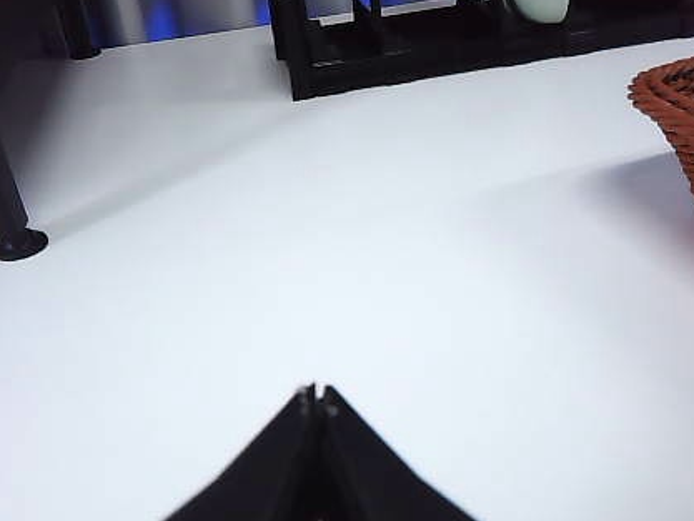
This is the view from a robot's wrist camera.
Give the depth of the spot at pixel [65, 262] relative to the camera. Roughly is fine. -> 396 mm.
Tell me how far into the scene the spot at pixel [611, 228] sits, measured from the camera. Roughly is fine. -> 379 mm.
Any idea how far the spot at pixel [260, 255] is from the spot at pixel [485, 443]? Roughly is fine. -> 163 mm.
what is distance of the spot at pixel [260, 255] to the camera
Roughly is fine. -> 385 mm.
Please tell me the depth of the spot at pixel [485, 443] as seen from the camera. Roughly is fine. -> 269 mm.
